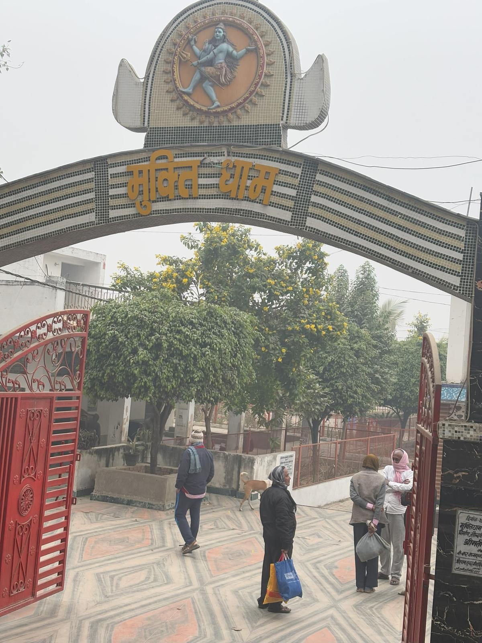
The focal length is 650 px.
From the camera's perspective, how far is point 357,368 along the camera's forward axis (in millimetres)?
21453

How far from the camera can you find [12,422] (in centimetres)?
563

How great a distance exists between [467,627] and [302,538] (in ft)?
20.1

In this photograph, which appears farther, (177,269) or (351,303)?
(351,303)

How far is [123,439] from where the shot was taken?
16109 millimetres

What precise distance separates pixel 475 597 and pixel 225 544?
18.8ft

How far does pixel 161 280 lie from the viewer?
15781 mm

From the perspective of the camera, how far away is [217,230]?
15688mm

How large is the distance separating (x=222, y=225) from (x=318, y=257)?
2486 millimetres

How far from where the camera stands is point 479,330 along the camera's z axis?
3959 millimetres

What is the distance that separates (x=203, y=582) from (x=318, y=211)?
4.46 m

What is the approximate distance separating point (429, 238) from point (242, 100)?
210 cm

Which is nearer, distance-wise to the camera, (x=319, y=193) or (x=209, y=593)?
(x=319, y=193)

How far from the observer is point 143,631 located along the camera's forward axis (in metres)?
5.82

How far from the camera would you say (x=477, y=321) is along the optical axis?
13.1 ft

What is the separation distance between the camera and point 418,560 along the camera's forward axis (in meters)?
4.28

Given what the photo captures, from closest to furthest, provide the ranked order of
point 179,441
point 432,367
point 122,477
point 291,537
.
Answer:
point 432,367 < point 291,537 < point 122,477 < point 179,441

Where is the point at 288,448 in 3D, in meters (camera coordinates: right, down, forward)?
(1.48, 3.93, 20.12)

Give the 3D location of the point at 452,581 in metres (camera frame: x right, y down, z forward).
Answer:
(1.24, 1.53, 3.83)

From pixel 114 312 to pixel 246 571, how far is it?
17.9 ft

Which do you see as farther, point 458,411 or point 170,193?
point 170,193

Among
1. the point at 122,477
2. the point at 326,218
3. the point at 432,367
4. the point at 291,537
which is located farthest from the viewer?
the point at 122,477

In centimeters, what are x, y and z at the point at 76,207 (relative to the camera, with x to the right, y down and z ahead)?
(-154, -107, 608)
